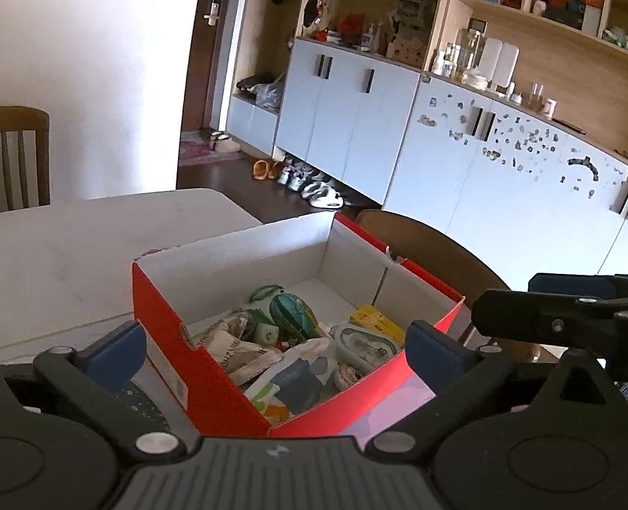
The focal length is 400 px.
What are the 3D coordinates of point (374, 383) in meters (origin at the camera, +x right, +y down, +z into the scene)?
(0.052, 0.108, 0.326)

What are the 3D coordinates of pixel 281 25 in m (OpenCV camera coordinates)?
(-0.228, -1.848, 2.878)

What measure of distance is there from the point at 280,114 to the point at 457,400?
283.8 cm

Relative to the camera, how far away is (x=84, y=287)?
1.464 feet

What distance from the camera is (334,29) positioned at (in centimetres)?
252.8

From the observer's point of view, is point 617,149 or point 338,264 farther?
point 617,149

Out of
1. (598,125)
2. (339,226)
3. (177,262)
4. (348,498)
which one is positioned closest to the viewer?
(348,498)

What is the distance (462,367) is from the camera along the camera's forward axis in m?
0.101

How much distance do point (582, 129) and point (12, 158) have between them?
241.5 centimetres

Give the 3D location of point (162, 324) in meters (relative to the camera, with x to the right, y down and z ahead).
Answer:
(-0.129, 0.062, 0.328)

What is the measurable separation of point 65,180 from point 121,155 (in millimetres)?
227

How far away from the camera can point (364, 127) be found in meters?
2.257

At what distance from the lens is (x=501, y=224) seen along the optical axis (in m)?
1.837

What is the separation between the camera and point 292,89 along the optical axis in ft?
8.445

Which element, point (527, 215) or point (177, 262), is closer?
point (177, 262)

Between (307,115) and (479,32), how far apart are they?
4.054 feet

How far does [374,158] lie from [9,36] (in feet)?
6.319

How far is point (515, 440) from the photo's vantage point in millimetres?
58

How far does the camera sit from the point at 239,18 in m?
2.686

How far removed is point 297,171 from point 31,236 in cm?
229.4

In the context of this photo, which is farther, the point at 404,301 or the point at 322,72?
the point at 322,72

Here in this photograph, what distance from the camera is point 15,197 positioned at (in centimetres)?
100.6

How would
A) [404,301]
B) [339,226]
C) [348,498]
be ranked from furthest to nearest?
1. [339,226]
2. [404,301]
3. [348,498]
